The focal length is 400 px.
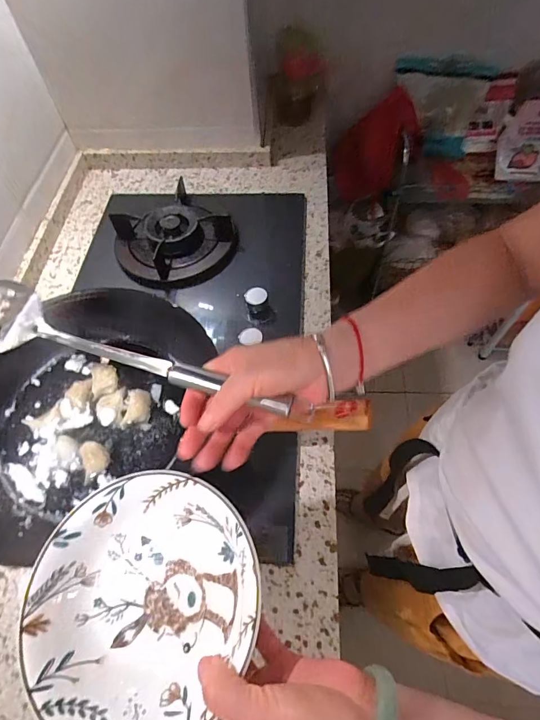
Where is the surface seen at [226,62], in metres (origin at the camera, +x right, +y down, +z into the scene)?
(-0.092, -0.629, 0.850)

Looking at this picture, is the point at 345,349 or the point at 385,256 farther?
the point at 385,256

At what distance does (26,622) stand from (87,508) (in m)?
0.082

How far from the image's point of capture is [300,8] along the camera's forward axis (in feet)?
2.504

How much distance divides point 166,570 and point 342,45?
115.7 cm

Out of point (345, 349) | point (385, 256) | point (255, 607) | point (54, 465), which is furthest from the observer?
point (385, 256)

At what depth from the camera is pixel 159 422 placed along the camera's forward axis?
1.761 feet

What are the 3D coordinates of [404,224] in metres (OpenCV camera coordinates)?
(0.443, -0.446, 1.321)

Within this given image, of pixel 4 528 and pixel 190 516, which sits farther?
pixel 4 528

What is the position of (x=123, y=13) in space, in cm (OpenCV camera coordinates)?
(-26.3, -62.3, 72.4)

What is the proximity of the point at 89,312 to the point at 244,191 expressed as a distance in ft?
1.672

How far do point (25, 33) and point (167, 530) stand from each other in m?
0.933

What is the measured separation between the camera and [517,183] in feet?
3.492

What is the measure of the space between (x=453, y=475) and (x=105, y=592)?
0.310m

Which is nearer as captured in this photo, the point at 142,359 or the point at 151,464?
the point at 142,359

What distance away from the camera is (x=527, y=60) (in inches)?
41.05

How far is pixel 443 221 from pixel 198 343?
3.474ft

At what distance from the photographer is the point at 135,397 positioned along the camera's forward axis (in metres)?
0.549

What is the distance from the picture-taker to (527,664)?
34.4 cm

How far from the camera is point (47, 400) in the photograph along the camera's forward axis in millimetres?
557

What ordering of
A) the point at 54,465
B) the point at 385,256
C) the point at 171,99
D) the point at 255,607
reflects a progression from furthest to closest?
the point at 385,256 > the point at 171,99 > the point at 54,465 > the point at 255,607

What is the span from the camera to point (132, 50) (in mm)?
787

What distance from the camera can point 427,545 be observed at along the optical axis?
1.359 ft
